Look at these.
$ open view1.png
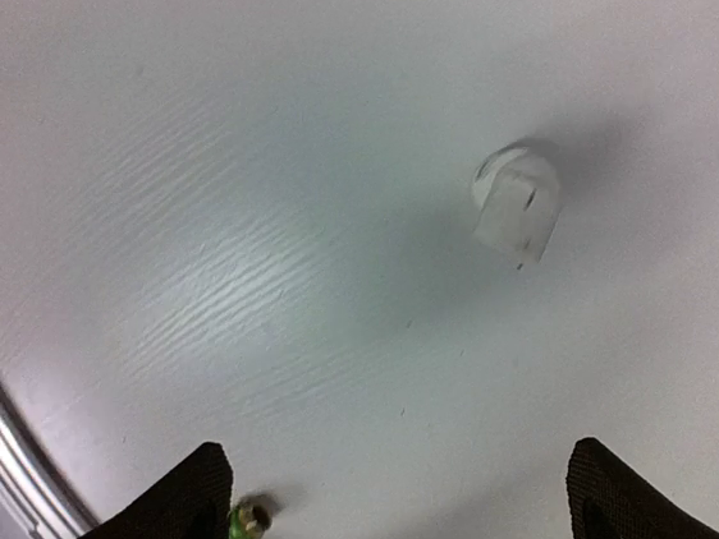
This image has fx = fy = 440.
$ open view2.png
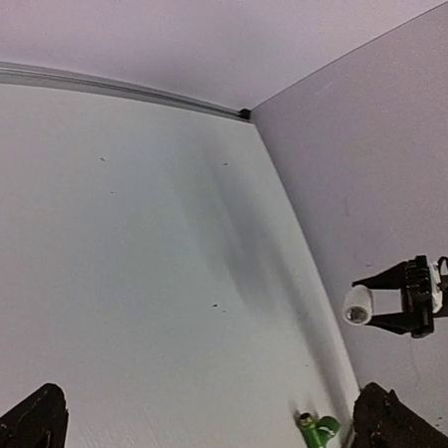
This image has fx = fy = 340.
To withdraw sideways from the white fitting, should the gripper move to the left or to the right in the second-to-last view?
Left
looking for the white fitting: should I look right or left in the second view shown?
Right
